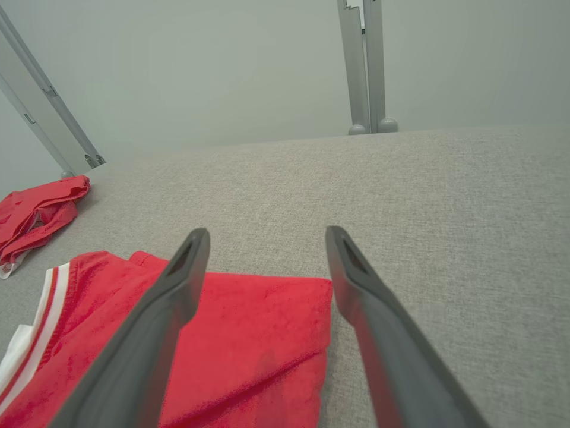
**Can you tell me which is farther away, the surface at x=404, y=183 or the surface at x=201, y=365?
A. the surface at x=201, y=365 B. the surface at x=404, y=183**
B.

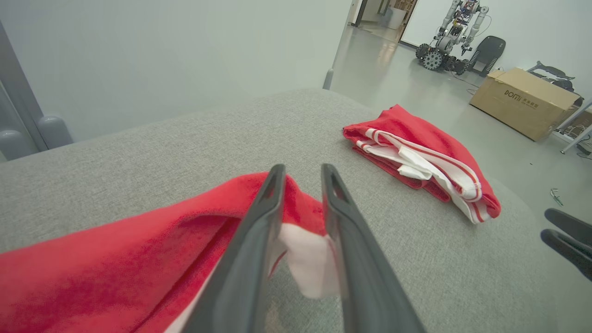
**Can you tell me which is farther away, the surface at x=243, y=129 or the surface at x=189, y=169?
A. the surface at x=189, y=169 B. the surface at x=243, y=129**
B.

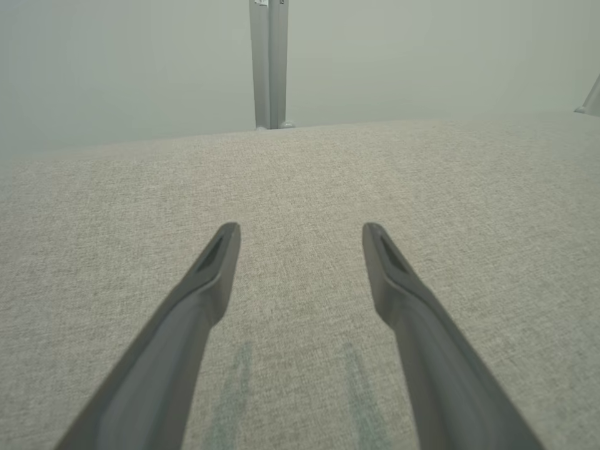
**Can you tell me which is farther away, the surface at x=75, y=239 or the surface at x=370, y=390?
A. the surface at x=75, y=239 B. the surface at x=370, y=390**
A.

